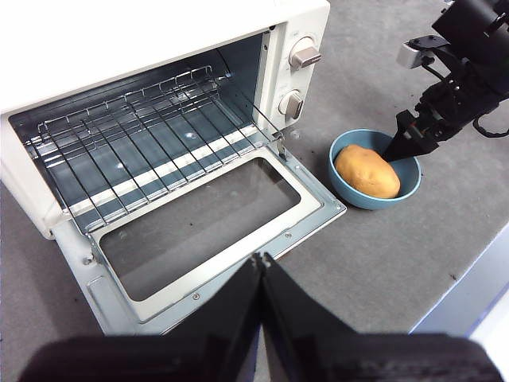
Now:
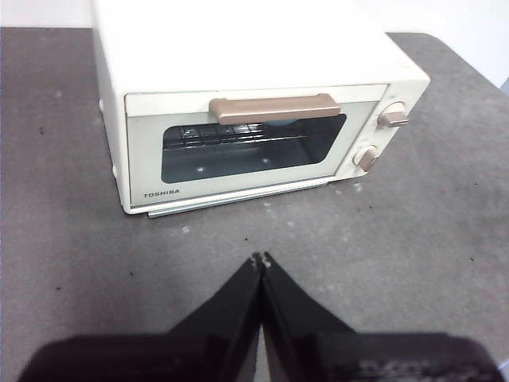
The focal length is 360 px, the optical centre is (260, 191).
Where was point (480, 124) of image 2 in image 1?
[406, 31]
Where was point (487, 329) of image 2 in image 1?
[447, 239]
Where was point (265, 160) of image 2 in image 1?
[189, 134]
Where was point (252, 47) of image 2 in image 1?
[120, 19]
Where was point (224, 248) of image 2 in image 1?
[170, 241]
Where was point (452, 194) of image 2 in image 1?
[390, 114]
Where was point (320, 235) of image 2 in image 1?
[266, 196]
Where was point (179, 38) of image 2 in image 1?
[29, 33]
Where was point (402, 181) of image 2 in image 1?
[339, 115]
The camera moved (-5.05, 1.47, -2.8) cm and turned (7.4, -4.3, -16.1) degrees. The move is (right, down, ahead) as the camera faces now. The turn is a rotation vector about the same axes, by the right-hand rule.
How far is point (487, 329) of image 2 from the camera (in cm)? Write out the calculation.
In image 1: (447, 239)
Lens distortion: small
With the camera's turn undone = (447, 239) rotated by (-7.4, 4.3, 16.1) degrees = (461, 349)
Shift in x = 461 - 487 = -26 px
Pixels from centre = 461 - 260 = 201 px
Depth = (focal length · move right - pixels from centre · move ahead) / shift = (360 · (-5.05) - 201 · (-2.8)) / (-26) = (-1818 - (-562.8)) / (-26) = -1255.2 / (-26) = 48.3 cm
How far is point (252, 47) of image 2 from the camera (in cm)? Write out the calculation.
In image 1: (120, 19)
Lens distortion: small
With the camera's turn undone = (120, 19) rotated by (-7.4, 4.3, 16.1) degrees = (199, 50)
Shift in x = 199 - 252 = -53 px
Pixels from centre = 199 - 260 = -61 px
Depth = (focal length · move right - pixels from centre · move ahead) / shift = (360 · (-5.05) - (-61) · (-2.8)) / (-53) = (-1818 - 170.8) / (-53) = -1988.8 / (-53) = 37.5 cm
